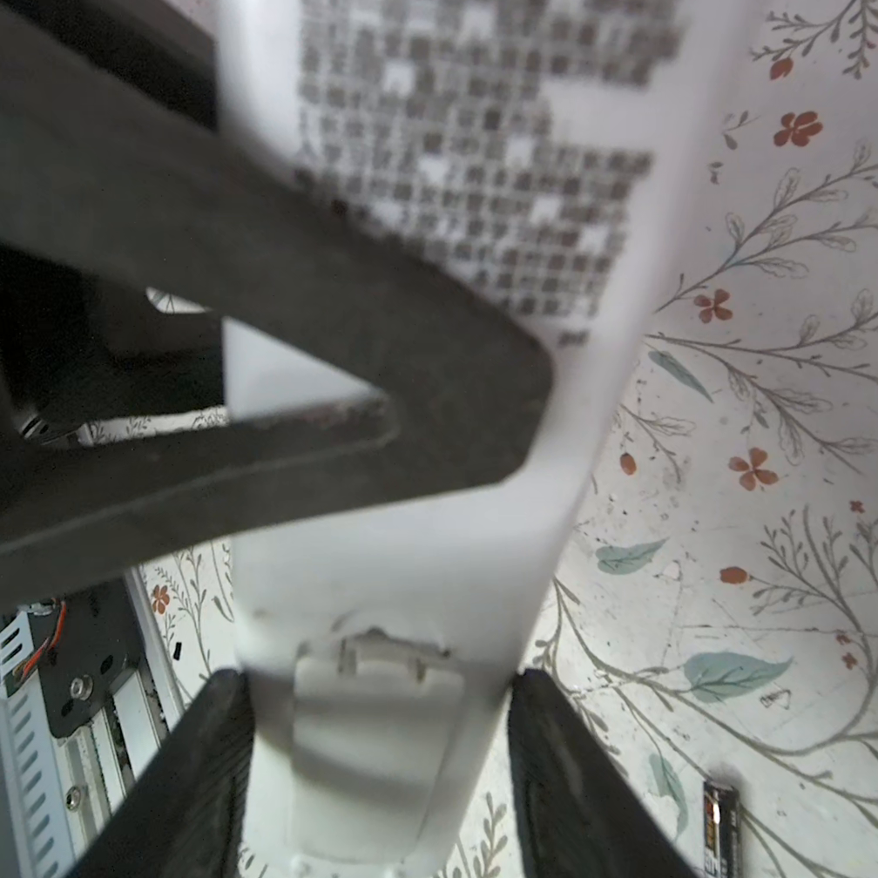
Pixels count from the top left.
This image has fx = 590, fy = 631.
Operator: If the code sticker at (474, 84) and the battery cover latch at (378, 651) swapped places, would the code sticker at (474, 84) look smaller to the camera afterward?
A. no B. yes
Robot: B
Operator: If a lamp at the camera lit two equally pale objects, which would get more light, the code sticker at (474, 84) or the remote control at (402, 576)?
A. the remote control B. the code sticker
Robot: B
